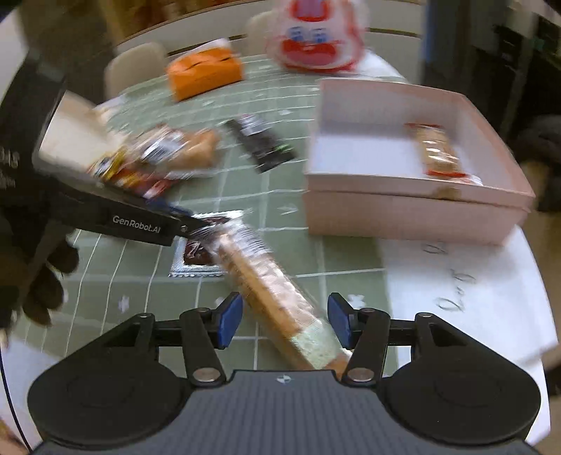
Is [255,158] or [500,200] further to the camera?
[255,158]

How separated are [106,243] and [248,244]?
0.646ft

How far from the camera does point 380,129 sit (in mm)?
310

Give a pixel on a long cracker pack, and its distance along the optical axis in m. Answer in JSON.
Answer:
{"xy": [274, 294], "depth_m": 0.139}

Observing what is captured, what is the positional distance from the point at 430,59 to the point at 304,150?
3.473 meters

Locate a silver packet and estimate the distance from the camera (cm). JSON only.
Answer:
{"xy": [196, 255], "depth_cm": 22.5}

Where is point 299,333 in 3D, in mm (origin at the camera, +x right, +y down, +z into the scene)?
(8, 48, 125)

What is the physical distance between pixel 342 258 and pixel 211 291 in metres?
0.108

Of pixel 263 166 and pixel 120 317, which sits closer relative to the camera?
pixel 120 317

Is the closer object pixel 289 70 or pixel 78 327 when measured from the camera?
pixel 78 327

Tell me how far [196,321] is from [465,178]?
284 millimetres

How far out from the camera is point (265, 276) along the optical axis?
0.147 meters

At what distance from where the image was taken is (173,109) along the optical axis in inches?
17.62

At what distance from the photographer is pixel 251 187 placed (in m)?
0.270

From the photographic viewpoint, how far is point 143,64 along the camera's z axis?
3.245ft

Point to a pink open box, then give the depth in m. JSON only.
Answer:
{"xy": [414, 209], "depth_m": 0.185}

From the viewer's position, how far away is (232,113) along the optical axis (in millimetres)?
389

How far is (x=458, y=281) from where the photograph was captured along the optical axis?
180mm

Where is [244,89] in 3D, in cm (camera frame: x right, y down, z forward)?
(-7.6, -28.9, 45.2)

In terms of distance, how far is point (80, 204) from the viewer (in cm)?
10.1
